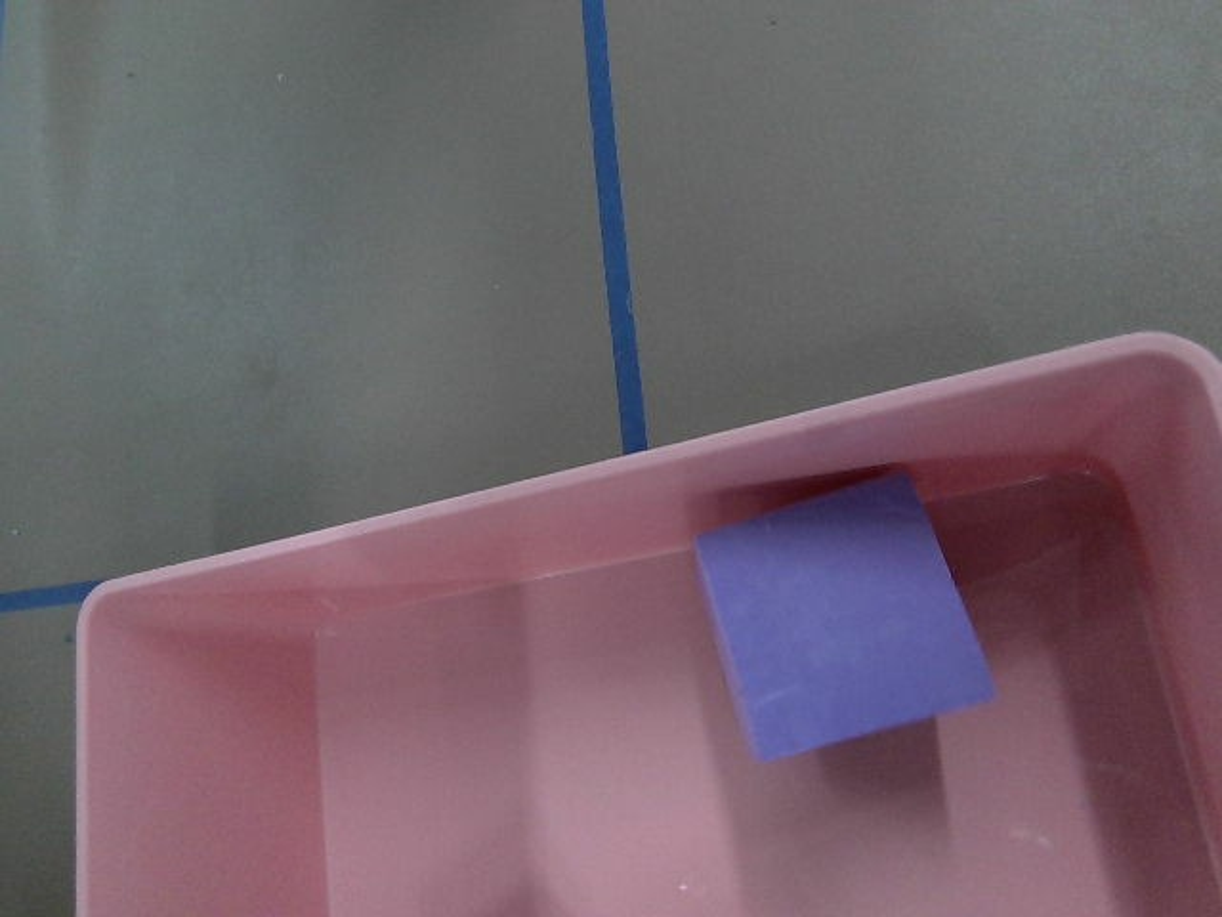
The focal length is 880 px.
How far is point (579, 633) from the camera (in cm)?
32.6
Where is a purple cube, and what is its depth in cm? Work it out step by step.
Position in the image: (841, 614)
Edge pixels: (803, 500), (876, 732)
Size in the image = sqrt((876 - 803)^2 + (732 - 500)^2) = 243 px
Physical size: about 6.3 cm
Distance = focal length * physical size / size in the image = 880 * 6.3 / 243 = 22.8 cm
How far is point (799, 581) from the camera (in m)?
0.241
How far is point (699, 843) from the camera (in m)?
0.295
